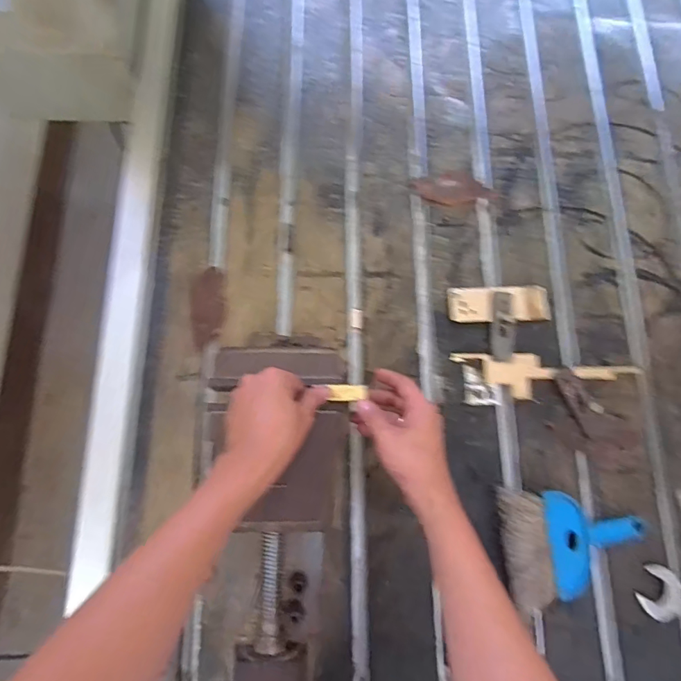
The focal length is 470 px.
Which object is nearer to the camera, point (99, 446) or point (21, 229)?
point (99, 446)

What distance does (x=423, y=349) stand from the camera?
65.1cm

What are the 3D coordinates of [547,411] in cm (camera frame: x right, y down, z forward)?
(27.6, 9.5, 62.0)

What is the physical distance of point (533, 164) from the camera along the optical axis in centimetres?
72.3

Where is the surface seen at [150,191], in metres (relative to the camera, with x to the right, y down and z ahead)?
(-0.291, -0.227, 0.711)

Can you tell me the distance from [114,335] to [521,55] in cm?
78.8

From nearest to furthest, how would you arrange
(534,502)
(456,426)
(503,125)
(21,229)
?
(534,502), (456,426), (503,125), (21,229)

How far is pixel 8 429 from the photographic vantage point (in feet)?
4.07

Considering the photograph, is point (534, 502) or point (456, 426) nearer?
point (534, 502)

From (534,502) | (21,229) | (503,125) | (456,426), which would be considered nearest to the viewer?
(534,502)

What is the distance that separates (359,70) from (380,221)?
0.949ft

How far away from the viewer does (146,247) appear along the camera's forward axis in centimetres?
66.6

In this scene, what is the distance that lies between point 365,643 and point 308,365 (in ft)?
1.11

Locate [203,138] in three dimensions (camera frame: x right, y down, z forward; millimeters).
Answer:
(-213, -315, 725)

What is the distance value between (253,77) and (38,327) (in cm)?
100.8

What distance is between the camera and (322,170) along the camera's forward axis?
0.71 metres

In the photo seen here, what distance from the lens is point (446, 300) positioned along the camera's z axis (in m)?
0.65

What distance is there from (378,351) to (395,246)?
0.16 meters

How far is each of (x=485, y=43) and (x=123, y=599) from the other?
3.004 ft

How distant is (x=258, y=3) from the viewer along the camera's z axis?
79.6cm

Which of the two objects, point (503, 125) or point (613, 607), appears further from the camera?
point (503, 125)

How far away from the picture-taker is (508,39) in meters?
0.79

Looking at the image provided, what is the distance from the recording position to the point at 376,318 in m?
0.65
